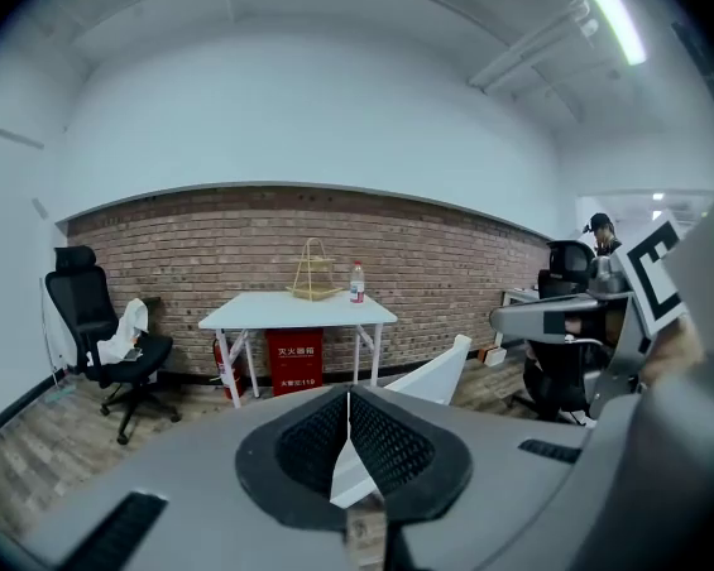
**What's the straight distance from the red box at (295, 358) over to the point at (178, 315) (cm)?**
92.0

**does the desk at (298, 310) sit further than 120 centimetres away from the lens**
no

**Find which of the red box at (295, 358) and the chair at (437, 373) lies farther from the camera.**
red box

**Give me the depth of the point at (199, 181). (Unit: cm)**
84.9

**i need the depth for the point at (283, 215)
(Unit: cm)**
113.4

